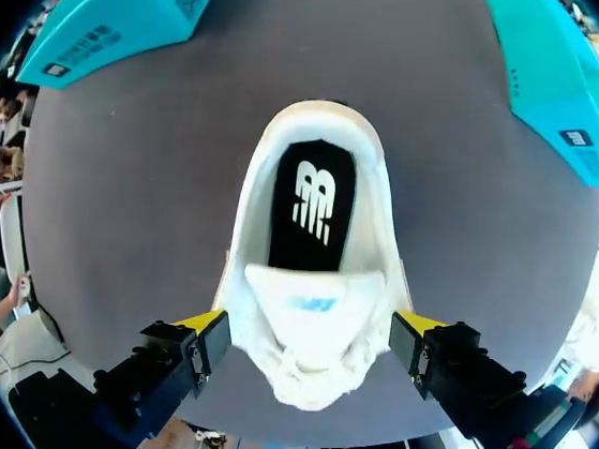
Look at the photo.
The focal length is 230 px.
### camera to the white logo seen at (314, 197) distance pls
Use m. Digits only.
0.162

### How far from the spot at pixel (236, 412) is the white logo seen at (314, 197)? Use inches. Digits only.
14.4

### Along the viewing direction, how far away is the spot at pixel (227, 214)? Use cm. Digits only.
20.9

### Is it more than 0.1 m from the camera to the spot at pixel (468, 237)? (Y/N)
Y

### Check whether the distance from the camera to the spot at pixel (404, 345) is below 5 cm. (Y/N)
N

